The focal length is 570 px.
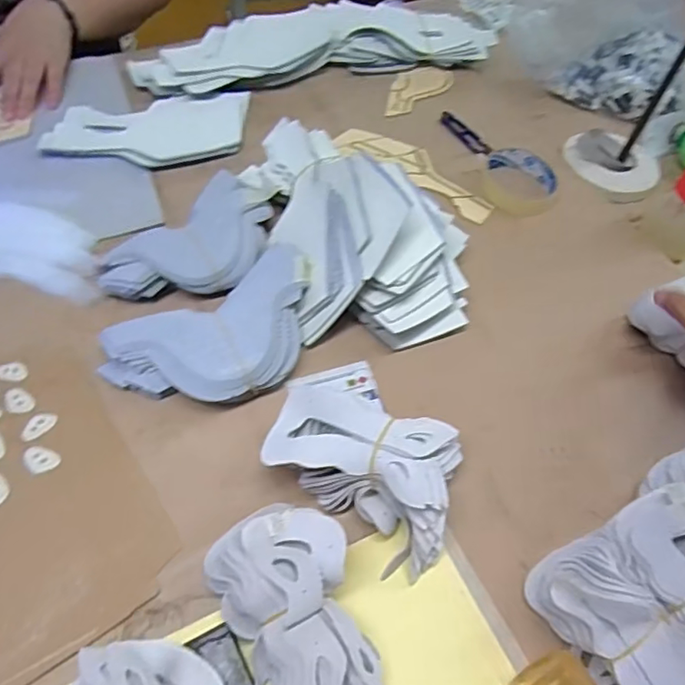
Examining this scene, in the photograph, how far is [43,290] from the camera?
1.665 feet

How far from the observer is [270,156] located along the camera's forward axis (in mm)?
580

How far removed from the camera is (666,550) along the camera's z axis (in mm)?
376

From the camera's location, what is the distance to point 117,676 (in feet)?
0.969

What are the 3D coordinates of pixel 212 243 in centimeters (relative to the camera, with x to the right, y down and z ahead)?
(-11.7, -8.9, 51.2)

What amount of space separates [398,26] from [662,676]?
743mm

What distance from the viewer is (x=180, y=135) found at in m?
0.633

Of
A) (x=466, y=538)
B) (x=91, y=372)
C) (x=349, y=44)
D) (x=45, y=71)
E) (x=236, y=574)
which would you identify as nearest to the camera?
(x=236, y=574)

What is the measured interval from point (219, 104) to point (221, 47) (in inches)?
3.51

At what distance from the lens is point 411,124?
27.27 inches

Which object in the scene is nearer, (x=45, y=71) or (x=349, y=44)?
(x=45, y=71)

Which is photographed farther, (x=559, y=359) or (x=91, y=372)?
(x=559, y=359)

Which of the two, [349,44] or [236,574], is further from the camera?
[349,44]

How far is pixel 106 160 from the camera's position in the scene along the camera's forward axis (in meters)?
0.606

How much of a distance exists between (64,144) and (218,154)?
162mm

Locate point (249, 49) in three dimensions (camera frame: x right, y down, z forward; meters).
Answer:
(-0.113, -0.358, 0.697)

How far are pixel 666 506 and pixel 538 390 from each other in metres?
0.147

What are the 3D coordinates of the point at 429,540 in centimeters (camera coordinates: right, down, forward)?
(5.9, 13.3, 38.4)

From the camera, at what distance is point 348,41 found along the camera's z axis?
731 mm

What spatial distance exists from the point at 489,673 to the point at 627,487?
0.176 metres

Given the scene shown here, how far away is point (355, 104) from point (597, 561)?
22.65 inches

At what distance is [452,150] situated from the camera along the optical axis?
666mm

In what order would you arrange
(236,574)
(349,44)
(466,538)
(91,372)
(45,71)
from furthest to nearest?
(349,44)
(45,71)
(91,372)
(466,538)
(236,574)
